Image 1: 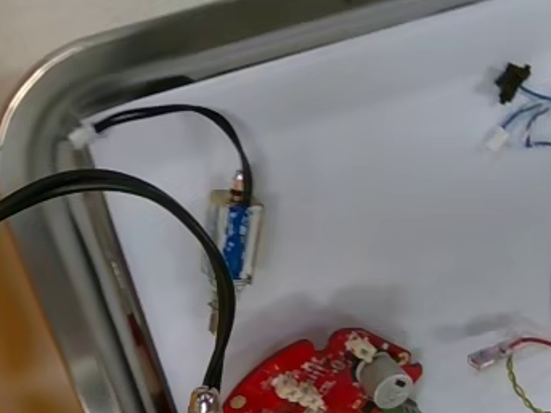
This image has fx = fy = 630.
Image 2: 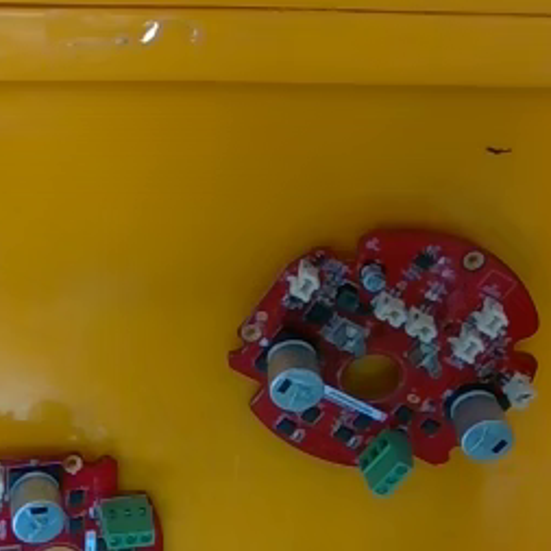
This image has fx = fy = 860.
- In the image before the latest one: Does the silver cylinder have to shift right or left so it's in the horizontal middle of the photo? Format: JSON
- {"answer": "left"}
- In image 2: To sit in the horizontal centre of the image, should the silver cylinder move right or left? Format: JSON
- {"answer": "right"}
